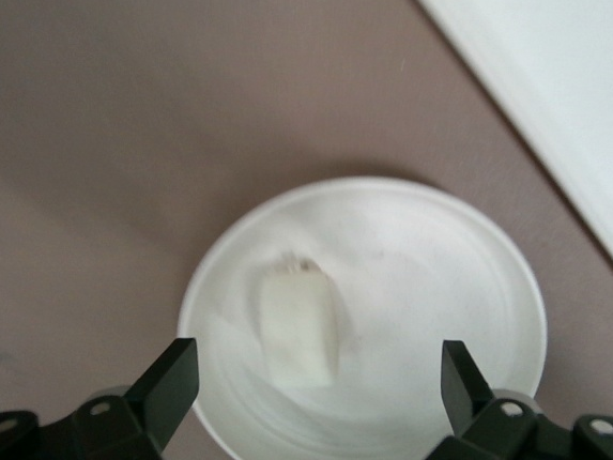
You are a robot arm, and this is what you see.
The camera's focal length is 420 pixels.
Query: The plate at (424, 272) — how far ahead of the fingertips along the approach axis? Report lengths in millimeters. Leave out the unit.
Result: 74
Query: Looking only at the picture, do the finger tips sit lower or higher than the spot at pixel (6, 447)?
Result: higher
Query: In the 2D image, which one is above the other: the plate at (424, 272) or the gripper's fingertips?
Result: the plate at (424, 272)
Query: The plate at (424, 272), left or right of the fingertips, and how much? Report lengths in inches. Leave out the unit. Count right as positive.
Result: 2.2
